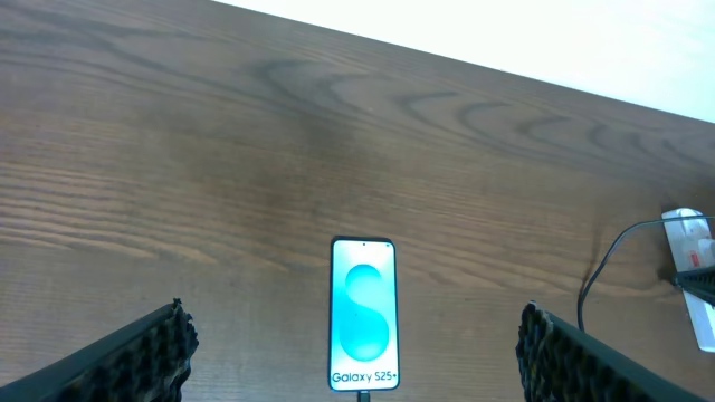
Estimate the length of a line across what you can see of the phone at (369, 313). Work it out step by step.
Physical size ≈ 7.5 cm
Opposite edges: (330, 313), (397, 313)
Apparent size = 397 - 330 = 67 px
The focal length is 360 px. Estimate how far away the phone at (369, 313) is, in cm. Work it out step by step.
Distance from the camera = focal length × physical size / apparent size = 360 × 7.5 / 67 = 40.3 cm
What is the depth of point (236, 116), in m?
0.45
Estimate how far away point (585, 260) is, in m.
0.51
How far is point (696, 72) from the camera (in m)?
0.58
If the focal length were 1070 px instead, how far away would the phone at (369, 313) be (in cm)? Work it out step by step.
Distance from the camera = focal length × physical size / apparent size = 1070 × 7.5 / 67 = 119.8 cm
